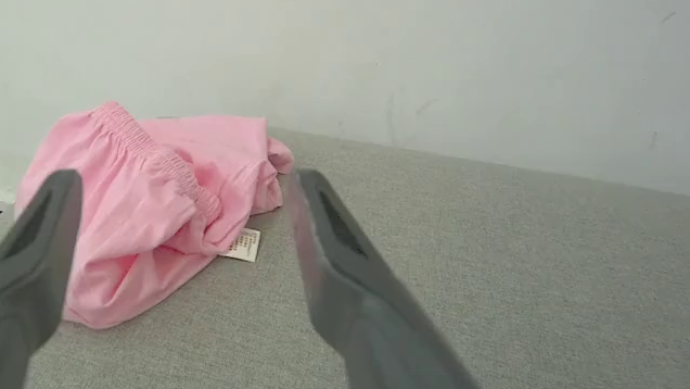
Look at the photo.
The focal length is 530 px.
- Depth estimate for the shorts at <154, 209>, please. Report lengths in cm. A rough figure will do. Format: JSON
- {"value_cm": 29}
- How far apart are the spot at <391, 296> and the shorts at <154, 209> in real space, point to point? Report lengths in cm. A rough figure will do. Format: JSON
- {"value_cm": 24}
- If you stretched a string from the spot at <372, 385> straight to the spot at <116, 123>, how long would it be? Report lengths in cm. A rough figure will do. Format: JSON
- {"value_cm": 31}
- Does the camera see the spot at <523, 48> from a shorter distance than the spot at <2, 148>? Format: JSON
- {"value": true}
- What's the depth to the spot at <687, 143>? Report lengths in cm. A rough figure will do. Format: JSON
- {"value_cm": 64}
